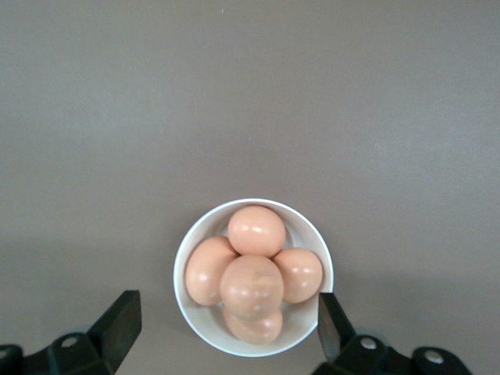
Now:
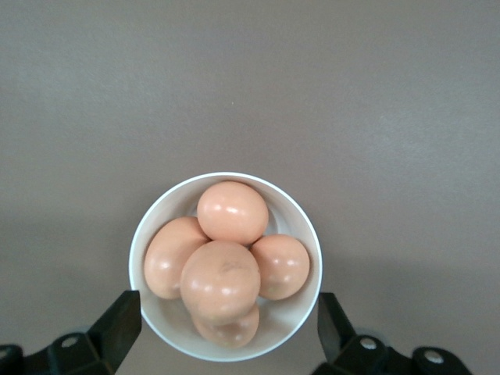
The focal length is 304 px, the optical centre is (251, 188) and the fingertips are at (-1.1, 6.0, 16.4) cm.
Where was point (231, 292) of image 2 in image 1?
[263, 295]
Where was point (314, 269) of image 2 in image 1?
[326, 276]
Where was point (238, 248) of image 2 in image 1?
[264, 260]
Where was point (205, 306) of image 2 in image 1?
[243, 307]
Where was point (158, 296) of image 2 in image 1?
[198, 303]
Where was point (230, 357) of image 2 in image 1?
[260, 352]
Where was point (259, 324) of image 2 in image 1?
[283, 324]
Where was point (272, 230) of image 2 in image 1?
[289, 245]
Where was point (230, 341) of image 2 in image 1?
[260, 338]
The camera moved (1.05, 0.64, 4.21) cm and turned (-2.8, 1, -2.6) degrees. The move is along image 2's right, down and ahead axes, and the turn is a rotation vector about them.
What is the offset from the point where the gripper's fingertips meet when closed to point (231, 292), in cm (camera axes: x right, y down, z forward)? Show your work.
Same point in image 1: (263, 295)
Lens distortion: small
With the camera's turn undone = (263, 295) rotated by (2.8, -1, 2.6) degrees = (253, 279)
Disparity in x = 253 - 231 = 22 px
Pixels from centre = 253 - 251 = 2 px
Depth = (focal length * move right - pixels from centre * move ahead) / disparity = (304 * 1.05 - 2 * 4.21) / 22 = (319.2 - 8.42) / 22 = 310.78 / 22 = 14.1 cm
Right of the camera = (x - centre x) * depth / focal length = (231 - 251) * 14.1 / 304 = -0.9 cm
Down from the camera = (y - centre y) * depth / focal length = (292 - 188) * 14.1 / 304 = 4.8 cm
From the fingertips = (right, down, depth) - fingertips = (-0.9, 4.8, 14.1) - (-1.1, 6.0, 16.4) = (0.2, -1.2, -2.3) cm
Would the fingertips close on that exact spot? maybe
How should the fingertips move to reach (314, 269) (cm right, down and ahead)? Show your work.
Same point in image 1: (326, 276)
Lens distortion: small
With the camera's turn undone = (326, 276) rotated by (2.8, -1, 2.6) degrees = (316, 263)
Disparity in y = 263 - 269 = -6 px, too small to triangulate
Estimated depth ≈ 18.7 cm
Right of the camera = (x - centre x) * depth / focal length = (314 - 251) * 18.7 / 304 = 3.9 cm
Down from the camera = (y - centre y) * depth / focal length = (269 - 188) * 18.7 / 304 = 5.0 cm
From the fingertips = (right, down, depth) - fingertips = (3.9, 5.0, 18.7) - (-1.1, 6.0, 16.4) = (5.0, -1.0, 2.3) cm
Would the fingertips close on that exact spot? no
